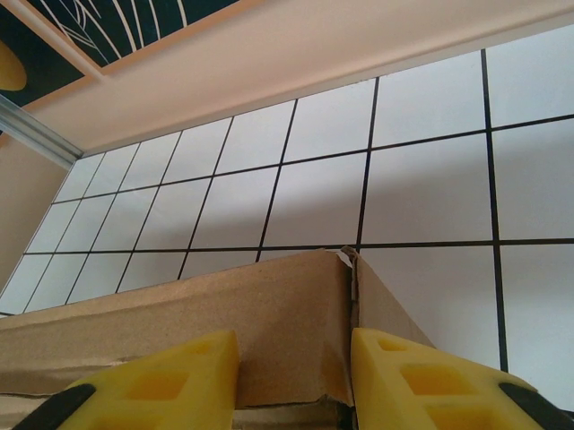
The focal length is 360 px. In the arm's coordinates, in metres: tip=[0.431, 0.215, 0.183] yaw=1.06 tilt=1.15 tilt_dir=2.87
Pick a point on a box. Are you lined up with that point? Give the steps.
Box: pixel (293, 308)
Where the gripper would land if it went straight down: (294, 349)
Gap right in the picture ≈ -0.001 m
Gap up in the picture ≈ 0.011 m
Picture right, in the arm's axes = (cos(yaw), sin(yaw)) = (cos(1.06), sin(1.06)) = (0.489, 0.872)
Picture up, in the arm's axes = (-sin(yaw), cos(yaw)) = (-0.872, 0.489)
Move = gap right × picture right + gap up × picture up = -0.001 × (0.489, 0.872) + 0.011 × (-0.872, 0.489) = (-0.010, 0.005) m
Goal = tip + move = (0.431, 0.215) + (-0.010, 0.005) = (0.421, 0.220) m
Distance to move = √((-0.010)² + 0.005²) = 0.011 m
Lined up (within 0.02 m)? 0.011 < 0.02, so yes
